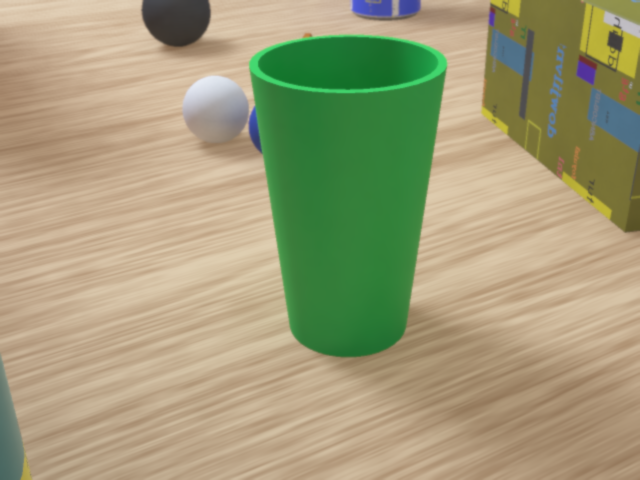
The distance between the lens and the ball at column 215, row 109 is 474 mm.
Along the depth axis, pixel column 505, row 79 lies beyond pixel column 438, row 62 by 219 mm.
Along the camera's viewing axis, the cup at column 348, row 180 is 267 mm out.
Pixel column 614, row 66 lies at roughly 382 mm from the camera.
